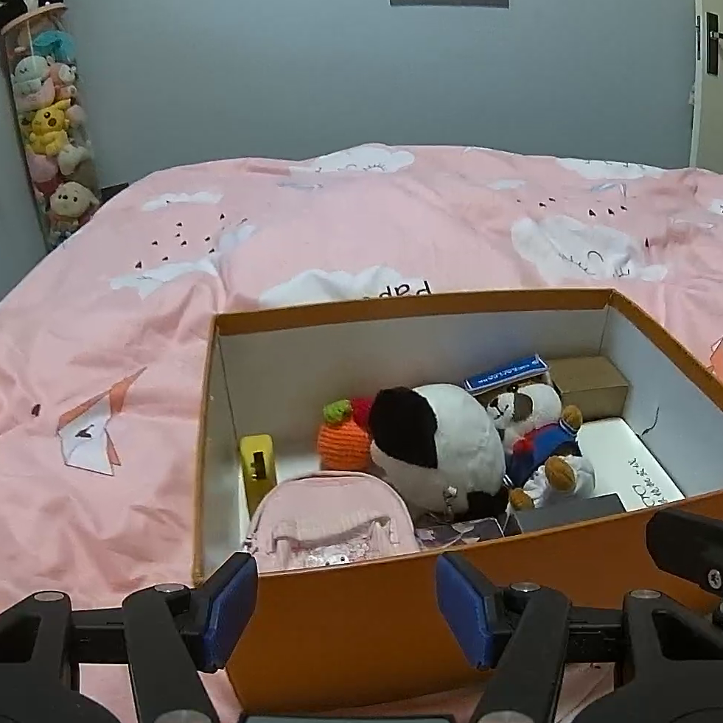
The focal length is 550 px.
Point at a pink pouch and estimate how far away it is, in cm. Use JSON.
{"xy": [329, 518], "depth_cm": 27.5}
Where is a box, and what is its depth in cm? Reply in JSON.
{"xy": [587, 382], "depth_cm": 37.0}
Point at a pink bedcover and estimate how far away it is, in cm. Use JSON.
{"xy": [14, 458], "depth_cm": 37.6}
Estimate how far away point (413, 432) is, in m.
0.301
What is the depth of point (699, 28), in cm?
128.8
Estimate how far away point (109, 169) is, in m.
1.841
